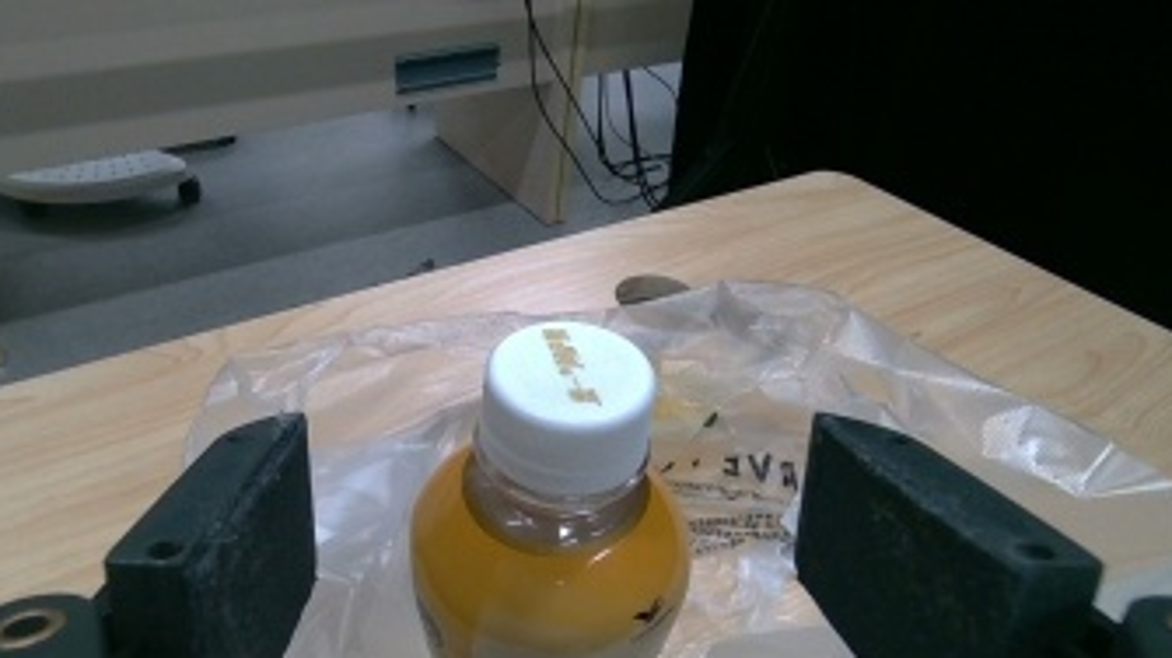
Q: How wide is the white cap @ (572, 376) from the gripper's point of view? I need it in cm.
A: 2.7cm.
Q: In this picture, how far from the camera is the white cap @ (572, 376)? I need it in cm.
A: 12.9cm.
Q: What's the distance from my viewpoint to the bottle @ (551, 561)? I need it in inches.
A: 5.4in.
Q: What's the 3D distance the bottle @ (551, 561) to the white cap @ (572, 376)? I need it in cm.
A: 3.4cm.
